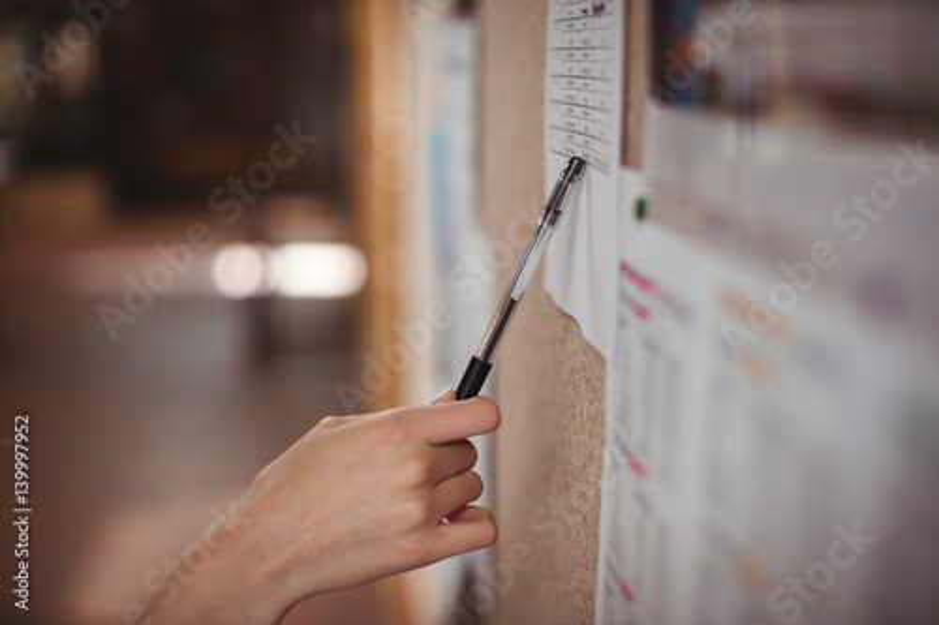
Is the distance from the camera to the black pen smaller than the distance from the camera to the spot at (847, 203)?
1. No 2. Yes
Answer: 1
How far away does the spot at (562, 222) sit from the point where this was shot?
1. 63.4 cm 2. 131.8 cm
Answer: 1
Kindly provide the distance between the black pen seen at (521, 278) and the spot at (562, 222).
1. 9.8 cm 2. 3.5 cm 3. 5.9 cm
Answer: 2
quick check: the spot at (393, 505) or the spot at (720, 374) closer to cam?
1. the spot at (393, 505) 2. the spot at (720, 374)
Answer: 2
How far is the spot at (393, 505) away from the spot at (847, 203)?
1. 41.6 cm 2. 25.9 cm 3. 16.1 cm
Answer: 2
